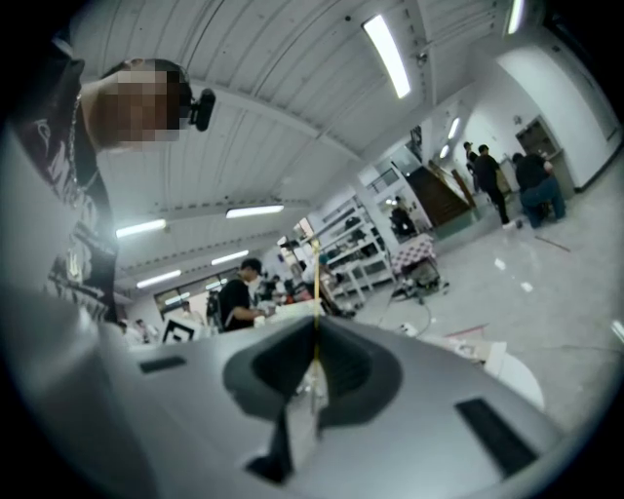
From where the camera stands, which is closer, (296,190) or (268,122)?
(268,122)

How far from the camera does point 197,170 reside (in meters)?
1.494

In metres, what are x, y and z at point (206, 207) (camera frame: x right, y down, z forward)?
(-1.938, -0.667, 2.192)

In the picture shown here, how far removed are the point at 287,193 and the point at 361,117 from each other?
2168 mm

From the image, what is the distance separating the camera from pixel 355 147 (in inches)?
106.99

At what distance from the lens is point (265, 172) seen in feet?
7.523

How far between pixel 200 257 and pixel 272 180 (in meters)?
3.011

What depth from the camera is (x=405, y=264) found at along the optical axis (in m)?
2.137

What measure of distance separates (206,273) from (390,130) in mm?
6674

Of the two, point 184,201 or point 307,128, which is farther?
point 184,201

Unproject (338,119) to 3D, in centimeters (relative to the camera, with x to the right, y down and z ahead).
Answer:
(30.5, -169.4, 161.1)

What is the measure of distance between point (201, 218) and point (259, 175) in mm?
1280

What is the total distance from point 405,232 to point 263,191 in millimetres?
3943

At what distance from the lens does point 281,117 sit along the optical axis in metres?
1.271

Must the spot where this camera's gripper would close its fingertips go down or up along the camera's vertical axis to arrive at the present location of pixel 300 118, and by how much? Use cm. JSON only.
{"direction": "up", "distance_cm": 166.5}

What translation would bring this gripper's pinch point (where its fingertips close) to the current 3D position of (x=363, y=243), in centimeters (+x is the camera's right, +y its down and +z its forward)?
(100.1, -8.9, 290.9)

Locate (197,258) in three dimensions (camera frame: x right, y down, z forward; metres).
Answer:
(-3.317, 0.389, 3.437)

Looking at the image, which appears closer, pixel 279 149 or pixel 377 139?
pixel 279 149

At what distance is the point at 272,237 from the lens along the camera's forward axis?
5176mm

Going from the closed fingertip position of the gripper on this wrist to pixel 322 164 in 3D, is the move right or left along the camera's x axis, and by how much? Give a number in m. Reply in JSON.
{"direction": "right", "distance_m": 0.134}

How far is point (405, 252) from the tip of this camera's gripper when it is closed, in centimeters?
244.6

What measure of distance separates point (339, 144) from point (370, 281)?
2.829 metres

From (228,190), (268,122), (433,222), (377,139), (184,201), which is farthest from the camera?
(433,222)

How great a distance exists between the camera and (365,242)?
2.990m

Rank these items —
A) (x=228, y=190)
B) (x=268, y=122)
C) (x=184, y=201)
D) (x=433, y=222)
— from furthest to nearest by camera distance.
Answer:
(x=433, y=222) → (x=228, y=190) → (x=184, y=201) → (x=268, y=122)

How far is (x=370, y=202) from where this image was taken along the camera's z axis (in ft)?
10.454

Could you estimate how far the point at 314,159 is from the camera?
2.567 metres
